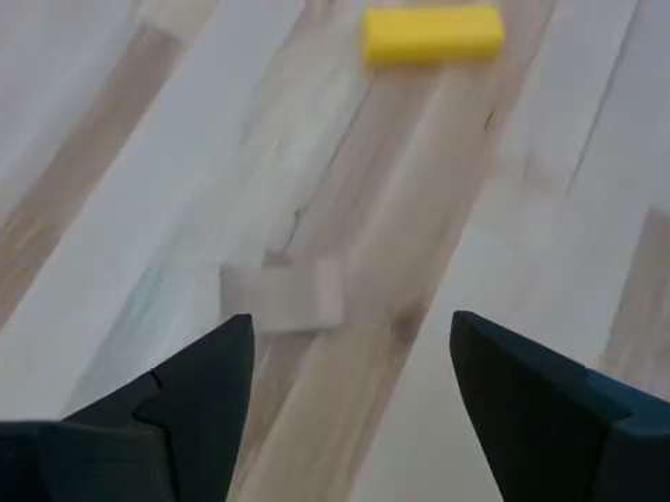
Operator: Estimate the straight-line distance from the gripper tips to the yellow block.
Robot: 199 millimetres
